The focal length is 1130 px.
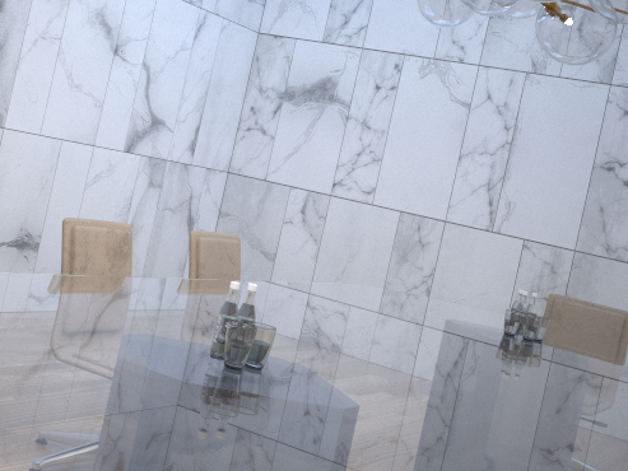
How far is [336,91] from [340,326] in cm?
529

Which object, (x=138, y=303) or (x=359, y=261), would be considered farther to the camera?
(x=359, y=261)

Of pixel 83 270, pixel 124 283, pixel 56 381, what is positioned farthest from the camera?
pixel 83 270

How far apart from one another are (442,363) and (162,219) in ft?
17.5

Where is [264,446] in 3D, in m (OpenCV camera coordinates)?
(-0.10, 0.41, 2.26)

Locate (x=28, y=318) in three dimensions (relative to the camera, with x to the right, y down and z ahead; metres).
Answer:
(-0.76, 0.23, 2.99)

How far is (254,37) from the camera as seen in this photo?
9742 millimetres

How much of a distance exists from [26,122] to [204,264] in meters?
2.47

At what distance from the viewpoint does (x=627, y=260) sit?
8444mm

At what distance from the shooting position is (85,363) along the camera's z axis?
261cm

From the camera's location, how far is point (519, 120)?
8.80 meters

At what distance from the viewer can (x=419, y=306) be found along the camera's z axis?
236 inches

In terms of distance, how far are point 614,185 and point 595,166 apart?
0.64 ft

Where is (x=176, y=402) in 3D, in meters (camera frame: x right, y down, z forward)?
(-0.30, 0.36, 2.44)

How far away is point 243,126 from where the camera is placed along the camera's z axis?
981 cm

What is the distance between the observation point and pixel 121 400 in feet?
7.67

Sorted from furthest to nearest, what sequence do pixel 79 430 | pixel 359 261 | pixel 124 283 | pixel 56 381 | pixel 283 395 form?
1. pixel 359 261
2. pixel 124 283
3. pixel 283 395
4. pixel 56 381
5. pixel 79 430

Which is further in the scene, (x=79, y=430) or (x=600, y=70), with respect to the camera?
(x=600, y=70)

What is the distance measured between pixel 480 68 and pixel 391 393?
6123mm

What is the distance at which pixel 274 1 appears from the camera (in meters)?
9.74

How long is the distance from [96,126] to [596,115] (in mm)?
3681

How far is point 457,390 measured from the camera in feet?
11.6

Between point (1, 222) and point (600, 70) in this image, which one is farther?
point (600, 70)
